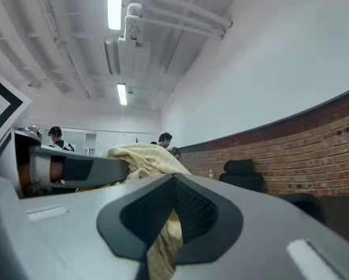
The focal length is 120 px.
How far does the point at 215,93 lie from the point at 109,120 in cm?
392.9

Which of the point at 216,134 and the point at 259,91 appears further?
the point at 216,134

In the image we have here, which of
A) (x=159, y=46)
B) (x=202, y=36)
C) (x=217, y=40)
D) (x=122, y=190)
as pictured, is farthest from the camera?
(x=159, y=46)

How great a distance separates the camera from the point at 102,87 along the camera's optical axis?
337.5cm

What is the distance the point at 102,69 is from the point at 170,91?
2.009 metres

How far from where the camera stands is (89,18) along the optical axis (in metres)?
1.186

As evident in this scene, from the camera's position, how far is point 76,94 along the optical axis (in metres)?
3.810

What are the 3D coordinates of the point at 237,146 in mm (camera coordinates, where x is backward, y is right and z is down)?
(-1444, 789, 112)

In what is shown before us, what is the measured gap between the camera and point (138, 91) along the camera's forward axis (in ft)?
11.376

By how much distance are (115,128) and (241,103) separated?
415.2cm

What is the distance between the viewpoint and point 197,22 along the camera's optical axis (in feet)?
3.497

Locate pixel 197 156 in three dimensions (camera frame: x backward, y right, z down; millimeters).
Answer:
(-2404, 465, 340)

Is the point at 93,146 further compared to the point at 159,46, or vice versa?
the point at 93,146

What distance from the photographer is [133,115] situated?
436.5cm

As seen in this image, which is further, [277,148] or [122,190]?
[277,148]

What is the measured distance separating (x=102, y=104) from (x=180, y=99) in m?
3.173

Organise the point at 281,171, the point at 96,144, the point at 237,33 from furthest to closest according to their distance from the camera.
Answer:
the point at 96,144
the point at 237,33
the point at 281,171

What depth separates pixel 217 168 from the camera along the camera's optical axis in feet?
6.053

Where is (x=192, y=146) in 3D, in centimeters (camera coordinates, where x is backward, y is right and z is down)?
(-261.9, 38.7, 16.1)

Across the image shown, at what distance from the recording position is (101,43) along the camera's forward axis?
5.829 ft

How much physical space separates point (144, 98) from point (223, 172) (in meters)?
3.354

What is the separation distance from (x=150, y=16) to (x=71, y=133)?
16.317 feet

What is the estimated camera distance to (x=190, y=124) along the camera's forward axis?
243.0 cm
